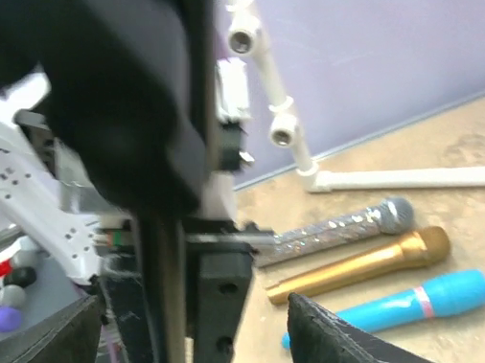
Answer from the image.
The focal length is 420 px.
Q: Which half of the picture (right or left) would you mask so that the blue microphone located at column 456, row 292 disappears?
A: right
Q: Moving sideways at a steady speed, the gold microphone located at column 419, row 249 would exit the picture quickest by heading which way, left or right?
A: right
